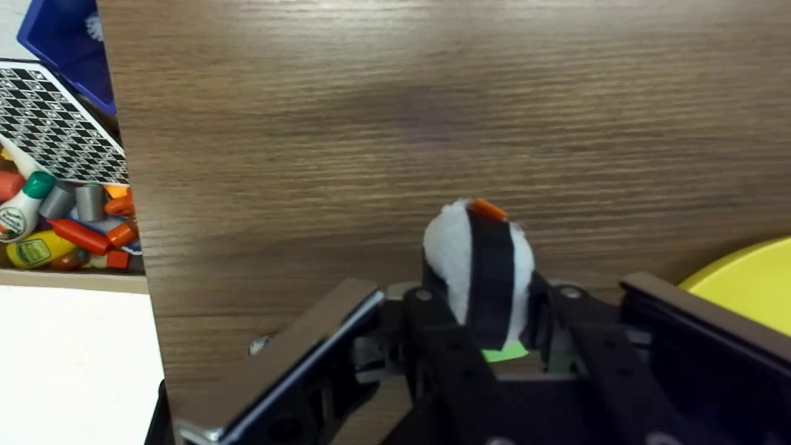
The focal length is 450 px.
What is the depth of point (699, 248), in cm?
21.9
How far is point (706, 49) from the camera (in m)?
0.195
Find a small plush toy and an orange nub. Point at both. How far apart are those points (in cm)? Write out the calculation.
Small plush toy: pixel (479, 264), depth: about 14.2 cm
Orange nub: pixel (482, 211), depth: about 15.8 cm
Difference across the image: about 1.8 cm
Depth difference = 15.8 - 14.2 = 1.6 cm
Straight-line distance = sqrt(difference across the image^2 + depth difference^2) = sqrt(1.8^2 + 1.6^2) = 2.4 cm
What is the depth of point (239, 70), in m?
0.202
